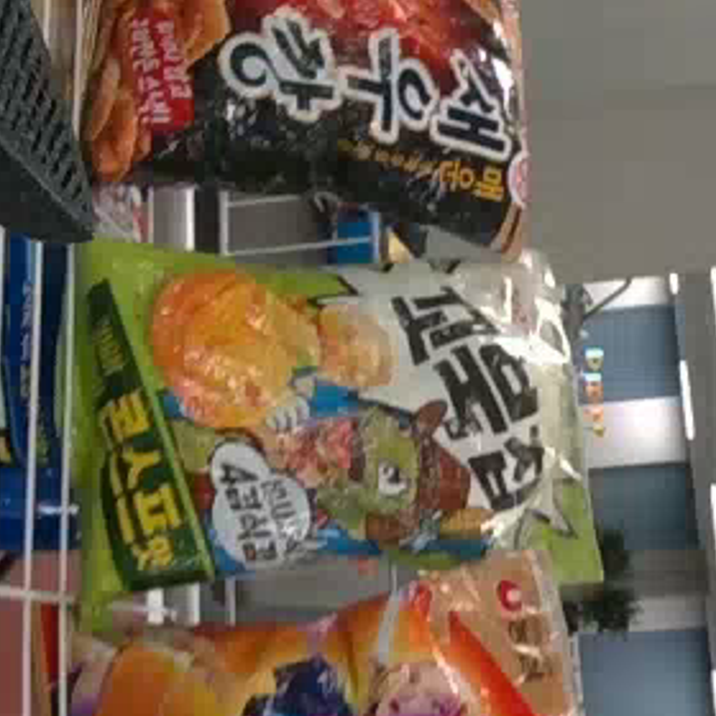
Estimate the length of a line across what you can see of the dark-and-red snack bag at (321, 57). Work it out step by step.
Actual size ≈ 18.4 cm
Edge pixels: (98, 21), (522, 90)
Size in pixels = √((522 - 98)² + (90 - 21)²) = 430 px
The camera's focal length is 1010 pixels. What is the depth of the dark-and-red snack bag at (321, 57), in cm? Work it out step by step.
Depth = focal length × actual size / size in pixels = 1010 × 18.4 / 430 = 43.2 cm
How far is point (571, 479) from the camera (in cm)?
45.9
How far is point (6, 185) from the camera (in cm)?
14.1
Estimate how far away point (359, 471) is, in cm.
39.0
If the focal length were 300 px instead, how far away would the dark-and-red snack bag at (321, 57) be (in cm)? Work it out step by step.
Depth = focal length × actual size / size in pixels = 300 × 18.4 / 430 = 12.8 cm
